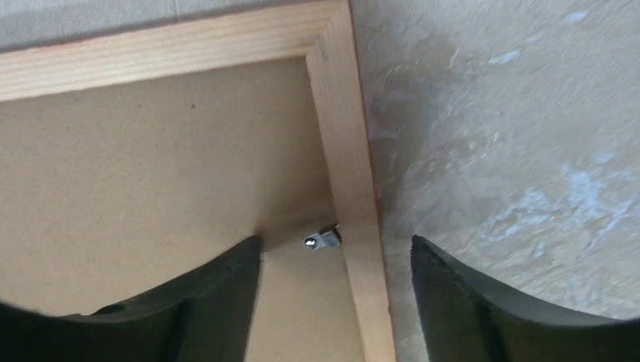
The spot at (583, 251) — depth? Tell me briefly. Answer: The z-distance from the camera to the spot at (583, 251) is 5.8 inches.
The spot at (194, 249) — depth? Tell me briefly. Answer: The z-distance from the camera to the spot at (194, 249) is 6.7 inches.
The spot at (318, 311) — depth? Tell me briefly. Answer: The z-distance from the camera to the spot at (318, 311) is 7.1 inches.
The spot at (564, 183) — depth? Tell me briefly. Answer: The z-distance from the camera to the spot at (564, 183) is 5.2 inches.
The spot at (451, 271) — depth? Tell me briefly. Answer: The z-distance from the camera to the spot at (451, 271) is 3.9 inches.
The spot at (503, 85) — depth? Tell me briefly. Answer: The z-distance from the camera to the spot at (503, 85) is 4.7 inches.
